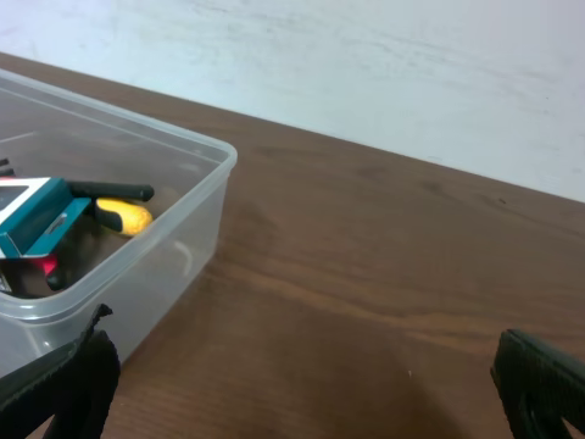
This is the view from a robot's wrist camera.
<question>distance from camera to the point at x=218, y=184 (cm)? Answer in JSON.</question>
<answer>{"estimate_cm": 26.9}</answer>
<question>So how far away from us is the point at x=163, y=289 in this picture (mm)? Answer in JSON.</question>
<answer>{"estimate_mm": 266}</answer>
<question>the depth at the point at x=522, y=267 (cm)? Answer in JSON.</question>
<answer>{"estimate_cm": 40.9}</answer>
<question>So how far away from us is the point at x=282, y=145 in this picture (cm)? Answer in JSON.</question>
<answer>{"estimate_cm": 55.0}</answer>
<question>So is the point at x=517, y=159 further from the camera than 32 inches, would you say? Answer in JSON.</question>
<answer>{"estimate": false}</answer>
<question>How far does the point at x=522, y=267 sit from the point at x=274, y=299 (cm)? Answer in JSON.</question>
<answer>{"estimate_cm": 27.3}</answer>
